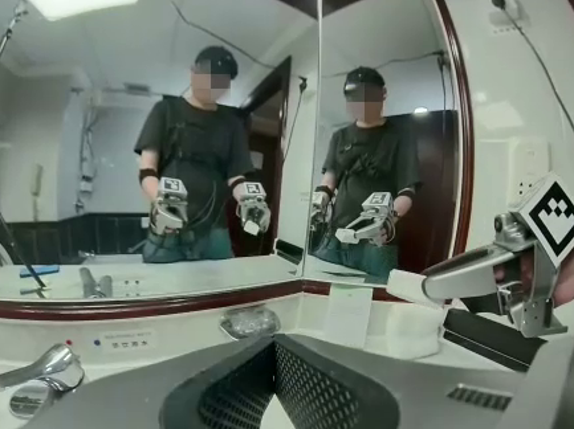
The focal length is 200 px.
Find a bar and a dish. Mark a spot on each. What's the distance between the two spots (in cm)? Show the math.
Bar: pixel (419, 287), depth ≈ 19.2 cm
Dish: pixel (249, 325), depth ≈ 34.5 cm
Offset across the image ≈ 23.1 cm
Depth offset = 34.5 - 19.2 = 15.3 cm
Distance = √(offset across the image² + depth offset²) = √(23.1² + 15.3²) = 27.7 cm
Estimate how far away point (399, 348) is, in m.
0.353
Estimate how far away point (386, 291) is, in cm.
40.2
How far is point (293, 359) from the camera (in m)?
0.086
